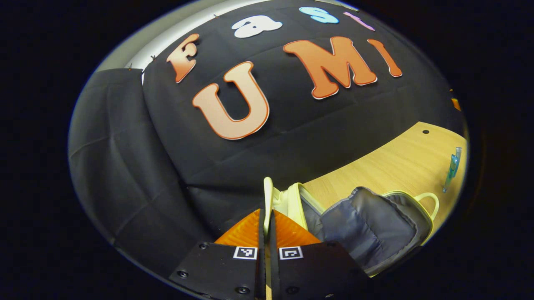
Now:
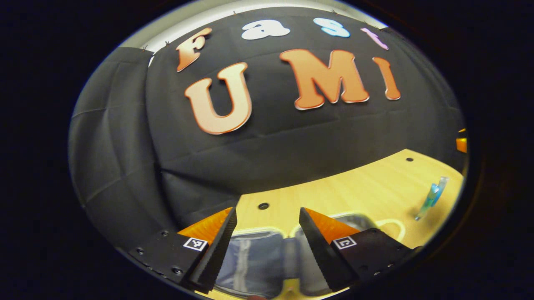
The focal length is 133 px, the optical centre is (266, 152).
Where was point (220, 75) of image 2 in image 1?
[226, 78]
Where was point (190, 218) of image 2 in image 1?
[225, 226]
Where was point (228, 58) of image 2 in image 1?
[228, 60]
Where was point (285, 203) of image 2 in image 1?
[320, 194]
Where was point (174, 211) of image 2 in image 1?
[208, 223]
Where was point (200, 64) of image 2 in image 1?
[199, 71]
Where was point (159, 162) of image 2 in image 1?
[182, 178]
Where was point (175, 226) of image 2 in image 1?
[212, 238]
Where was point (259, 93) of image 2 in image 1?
[272, 89]
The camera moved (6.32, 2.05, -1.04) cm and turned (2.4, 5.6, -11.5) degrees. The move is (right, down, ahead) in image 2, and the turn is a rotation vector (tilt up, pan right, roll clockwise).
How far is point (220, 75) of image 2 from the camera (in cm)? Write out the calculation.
Match in image 1: (226, 78)
Lens distortion: too large to triangulate
Estimated depth ≈ 47.6 cm
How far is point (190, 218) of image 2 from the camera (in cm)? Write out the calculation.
Match in image 1: (225, 226)
Lens distortion: too large to triangulate
Estimated depth ≈ 65.9 cm
